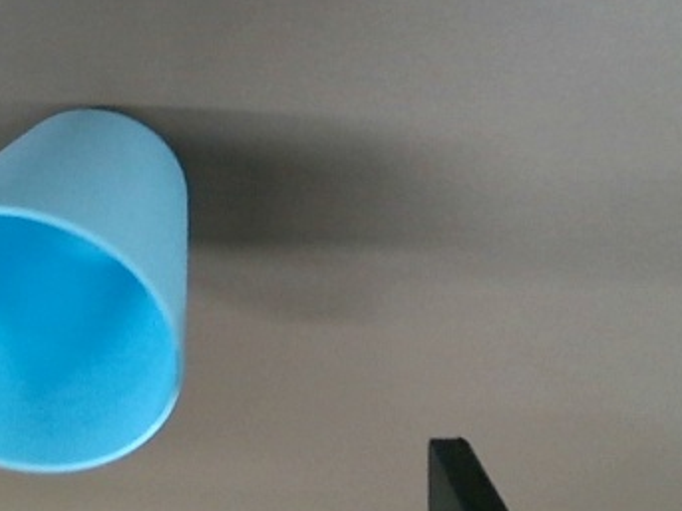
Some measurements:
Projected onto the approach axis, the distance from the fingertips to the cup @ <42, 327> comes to 6.6 centimeters.
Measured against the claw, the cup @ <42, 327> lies left.
